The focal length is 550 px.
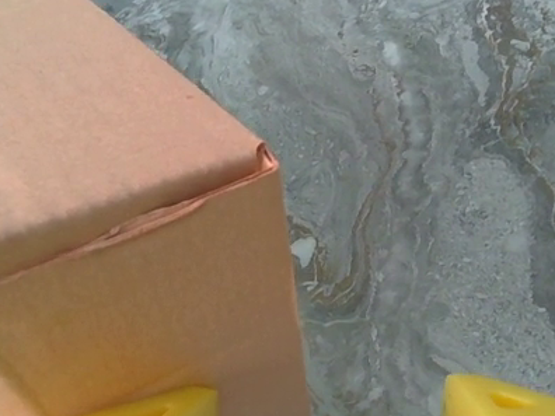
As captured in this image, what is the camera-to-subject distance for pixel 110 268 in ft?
0.235

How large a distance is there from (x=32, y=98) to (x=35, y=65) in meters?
0.011

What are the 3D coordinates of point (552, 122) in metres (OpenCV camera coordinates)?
(0.163, -0.051, 0.311)

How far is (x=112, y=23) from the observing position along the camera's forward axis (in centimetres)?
10.7

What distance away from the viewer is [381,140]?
0.369 m

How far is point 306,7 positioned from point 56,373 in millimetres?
495

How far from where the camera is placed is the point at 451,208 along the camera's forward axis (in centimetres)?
31.1

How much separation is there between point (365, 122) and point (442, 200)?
9.6cm

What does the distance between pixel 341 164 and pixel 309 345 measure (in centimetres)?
13.0

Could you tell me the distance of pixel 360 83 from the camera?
16.32 inches

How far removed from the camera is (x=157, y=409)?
8.2 centimetres

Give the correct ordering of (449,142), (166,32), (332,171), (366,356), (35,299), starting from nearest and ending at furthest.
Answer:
(35,299) < (366,356) < (449,142) < (332,171) < (166,32)

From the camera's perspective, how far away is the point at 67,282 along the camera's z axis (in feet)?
0.228

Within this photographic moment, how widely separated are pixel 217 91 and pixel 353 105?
0.495 ft

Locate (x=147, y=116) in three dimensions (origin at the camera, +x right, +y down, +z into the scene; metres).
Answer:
(-0.019, -0.014, 0.083)

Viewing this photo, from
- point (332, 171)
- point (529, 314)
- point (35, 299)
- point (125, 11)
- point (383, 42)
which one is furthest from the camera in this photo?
point (125, 11)

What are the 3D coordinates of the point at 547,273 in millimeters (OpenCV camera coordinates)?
(134, 33, 262)

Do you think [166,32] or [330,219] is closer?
[330,219]

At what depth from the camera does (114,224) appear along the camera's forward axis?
0.232 ft

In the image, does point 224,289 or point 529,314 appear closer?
point 224,289

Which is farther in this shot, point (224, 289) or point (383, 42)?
point (383, 42)

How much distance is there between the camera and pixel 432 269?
0.294 m

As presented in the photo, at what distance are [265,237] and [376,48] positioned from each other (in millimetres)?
381
